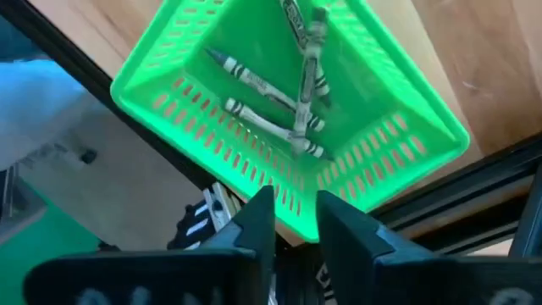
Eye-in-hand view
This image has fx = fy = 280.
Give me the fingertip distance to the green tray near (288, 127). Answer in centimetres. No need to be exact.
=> 10 centimetres
